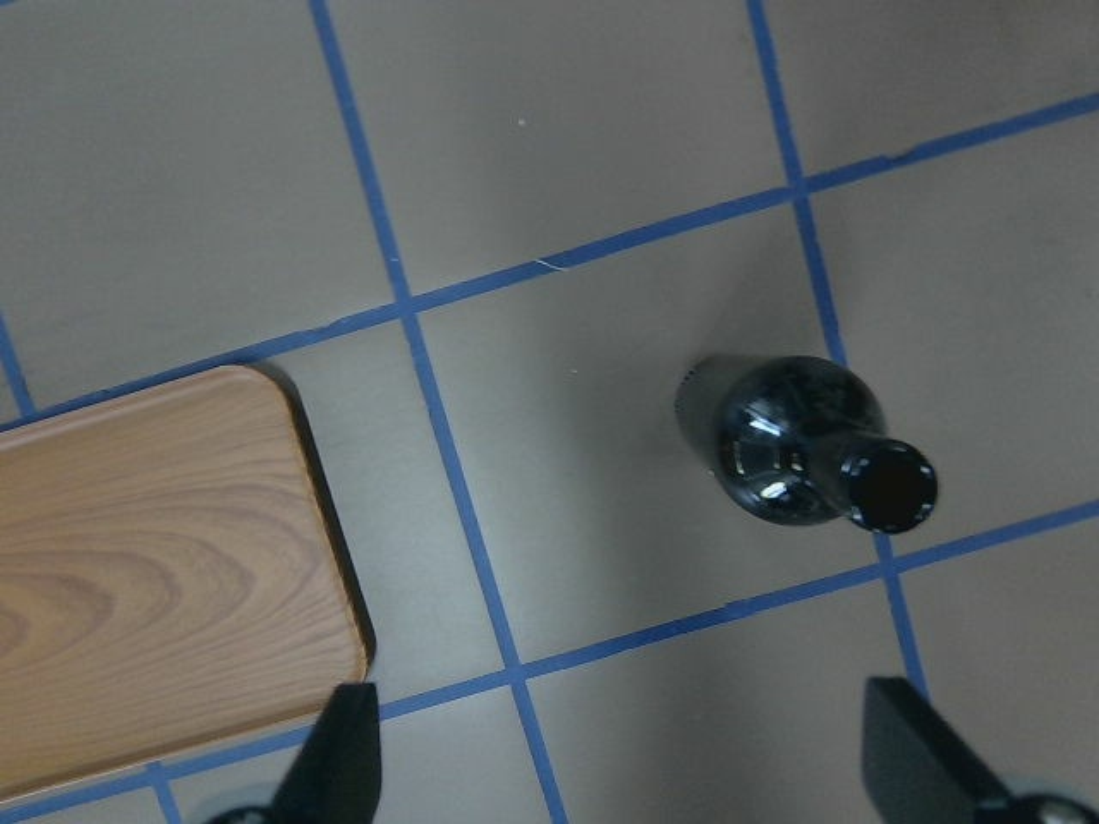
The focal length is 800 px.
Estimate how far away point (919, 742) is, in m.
0.124
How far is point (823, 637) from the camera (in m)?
0.500
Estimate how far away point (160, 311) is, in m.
0.492
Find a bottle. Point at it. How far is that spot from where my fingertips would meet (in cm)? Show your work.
Where the fingertips would meet: pixel (616, 700), depth ≈ 16.0 cm
Bottle: pixel (787, 430), depth ≈ 30.7 cm
Ahead = object depth - fingertip depth = 30.7 - 16.0 = 14.7 cm
Right of the fingertips ≈ 7.7 cm
Down from the fingertips ≈ -5.2 cm
Straight-line distance = sqrt(ahead^2 + right^2 + down^2) = sqrt(14.7^2 + 7.7^2 + (-5.2)^2) = 17.4 cm
